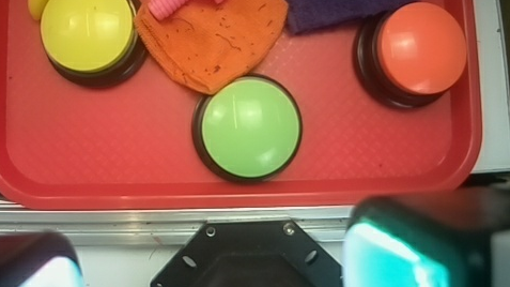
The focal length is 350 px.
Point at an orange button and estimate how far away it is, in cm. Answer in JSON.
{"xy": [420, 48], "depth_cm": 25.7}
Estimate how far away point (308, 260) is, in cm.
26.2
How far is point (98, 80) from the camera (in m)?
0.277
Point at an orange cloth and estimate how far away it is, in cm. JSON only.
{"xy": [215, 35], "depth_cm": 26.8}
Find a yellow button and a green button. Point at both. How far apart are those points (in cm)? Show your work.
Yellow button: pixel (89, 26), depth ≈ 25.5 cm
Green button: pixel (249, 125), depth ≈ 25.4 cm
Offset across the image ≈ 13.8 cm
Depth offset = 25.5 - 25.4 = 0.1 cm
Distance = √(offset across the image² + depth offset²) = √(13.8² + 0.1²) = 13.8 cm
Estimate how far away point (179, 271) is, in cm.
26.3
